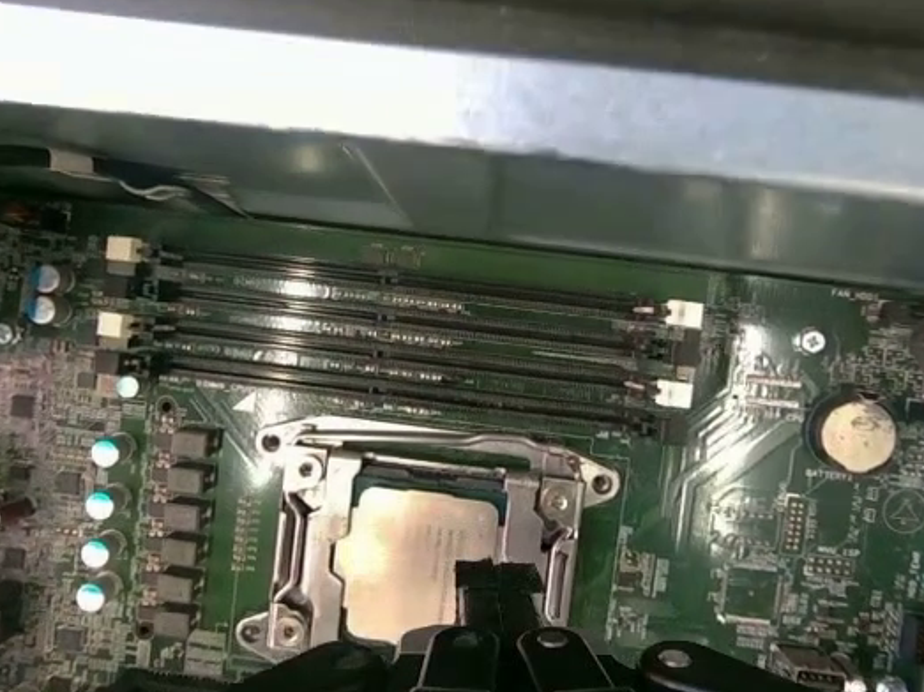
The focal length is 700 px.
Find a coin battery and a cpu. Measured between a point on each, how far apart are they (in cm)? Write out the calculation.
Coin battery: at (859, 428), depth ≈ 19.0 cm
Cpu: at (394, 555), depth ≈ 19.4 cm
Difference in the image plane ≈ 13.2 cm
Depth difference = 19.4 - 19.0 = 0.4 cm
Distance = sqrt(difference in the image plane^2 + depth difference^2) = sqrt(13.2^2 + 0.4^2) = 13.2 cm
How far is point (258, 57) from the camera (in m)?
0.049
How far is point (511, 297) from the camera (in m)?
0.197
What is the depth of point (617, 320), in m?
0.195
